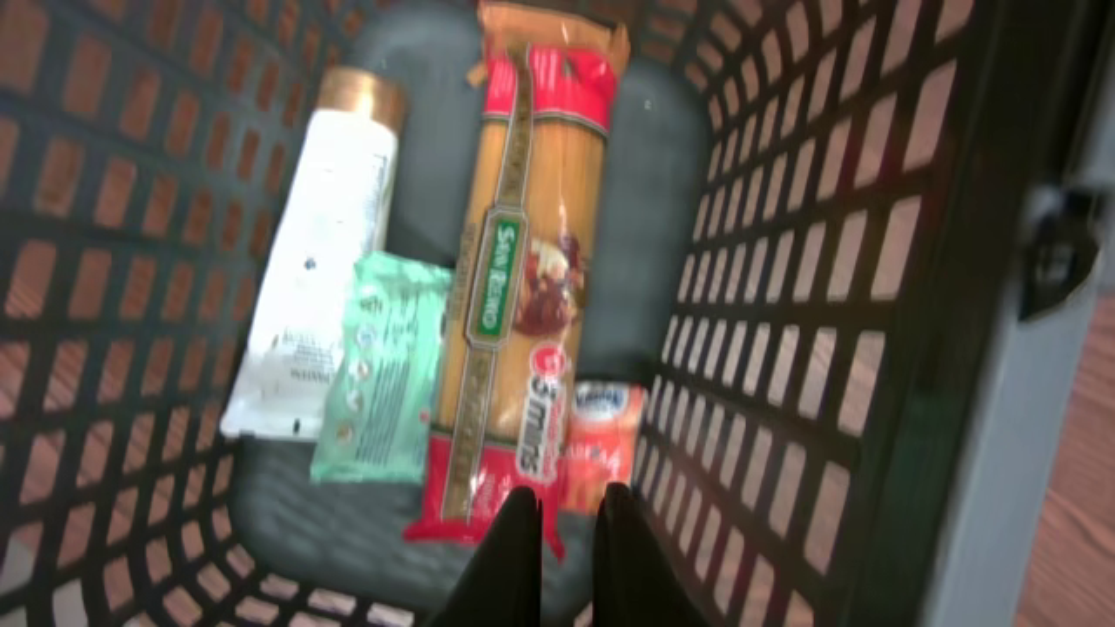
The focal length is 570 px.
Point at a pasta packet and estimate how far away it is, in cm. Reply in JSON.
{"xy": [554, 58], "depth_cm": 30.7}
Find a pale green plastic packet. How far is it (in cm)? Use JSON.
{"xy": [380, 397], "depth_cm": 31.6}
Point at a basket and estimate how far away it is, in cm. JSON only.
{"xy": [842, 131], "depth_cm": 19.0}
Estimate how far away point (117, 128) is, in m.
0.208
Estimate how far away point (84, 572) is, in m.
0.241
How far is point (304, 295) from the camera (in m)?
0.315
